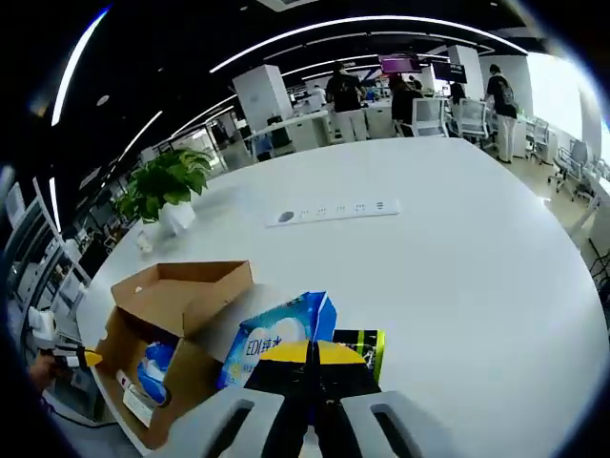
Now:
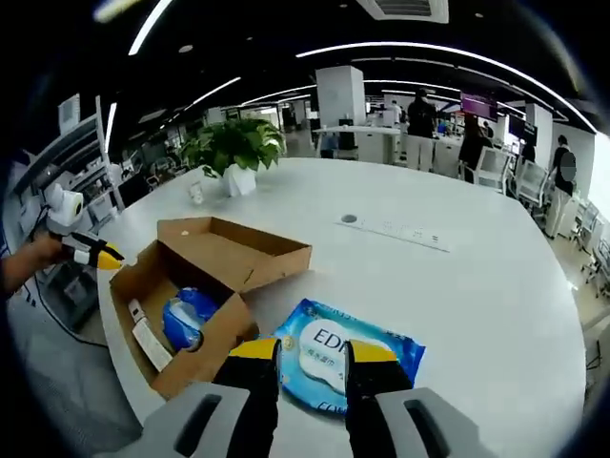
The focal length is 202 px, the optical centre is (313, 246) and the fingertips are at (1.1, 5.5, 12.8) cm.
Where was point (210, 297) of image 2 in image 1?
[171, 346]
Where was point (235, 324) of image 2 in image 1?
[194, 367]
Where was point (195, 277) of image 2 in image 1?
[154, 330]
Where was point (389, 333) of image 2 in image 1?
[348, 331]
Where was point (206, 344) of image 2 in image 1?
[174, 395]
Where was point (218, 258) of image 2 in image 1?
[168, 304]
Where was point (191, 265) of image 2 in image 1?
[144, 322]
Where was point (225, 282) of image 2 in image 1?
[171, 331]
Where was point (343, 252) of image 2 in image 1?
[285, 253]
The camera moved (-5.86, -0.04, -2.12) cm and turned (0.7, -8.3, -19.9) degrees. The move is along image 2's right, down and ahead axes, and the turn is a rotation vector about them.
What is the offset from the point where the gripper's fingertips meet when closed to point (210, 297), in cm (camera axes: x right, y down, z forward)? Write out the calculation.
Same point in image 1: (171, 346)
Lens distortion: too large to triangulate
Depth by eye: about 25.1 cm
Right of the camera: about -14.5 cm
Down from the camera: about 7.2 cm
From the fingertips = (right, down, depth) - fingertips = (-14.5, 7.2, 25.1) - (1.1, 5.5, 12.8) = (-15.6, 1.7, 12.3) cm
Is that point where the fingertips would close? no
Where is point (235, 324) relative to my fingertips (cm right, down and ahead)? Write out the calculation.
Same point in image 1: (194, 367)
Lens distortion: too large to triangulate
Depth by eye: about 21.0 cm
Right of the camera: about -9.0 cm
Down from the camera: about 9.1 cm
From the fingertips = (right, down, depth) - fingertips = (-9.0, 9.1, 21.0) - (1.1, 5.5, 12.8) = (-10.1, 3.6, 8.2) cm
Is that point where the fingertips would close? no
